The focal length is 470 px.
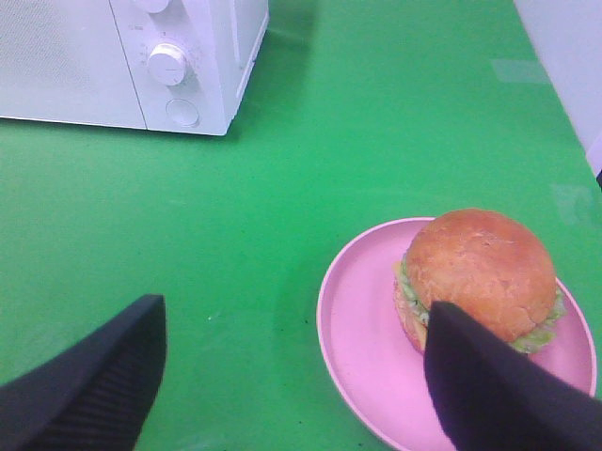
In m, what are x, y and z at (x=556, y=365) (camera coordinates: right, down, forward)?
(0.045, 0.028, 0.084)

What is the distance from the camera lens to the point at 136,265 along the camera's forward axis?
1.408 feet

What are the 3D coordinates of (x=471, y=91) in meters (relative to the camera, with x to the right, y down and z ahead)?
(0.217, -0.149, 0.603)

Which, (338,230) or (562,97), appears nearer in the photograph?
(338,230)

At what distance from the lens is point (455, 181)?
497mm

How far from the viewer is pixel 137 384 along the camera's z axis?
0.314ft

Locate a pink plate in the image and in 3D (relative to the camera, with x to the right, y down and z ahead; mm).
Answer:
(362, 337), at (48, 102, 372)

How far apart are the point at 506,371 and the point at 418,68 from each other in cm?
60.5

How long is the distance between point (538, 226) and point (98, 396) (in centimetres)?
45.8

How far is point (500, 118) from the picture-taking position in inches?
22.24

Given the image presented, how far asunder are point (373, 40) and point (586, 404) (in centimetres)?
67.7

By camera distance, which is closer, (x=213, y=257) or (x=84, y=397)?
(x=84, y=397)

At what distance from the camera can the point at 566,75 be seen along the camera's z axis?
59.2cm

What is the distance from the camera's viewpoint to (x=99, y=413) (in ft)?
0.259

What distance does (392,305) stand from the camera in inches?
15.40

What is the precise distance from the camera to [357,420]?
0.337 meters

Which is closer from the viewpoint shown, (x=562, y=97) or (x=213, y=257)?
(x=213, y=257)

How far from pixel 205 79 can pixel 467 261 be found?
1.027 ft
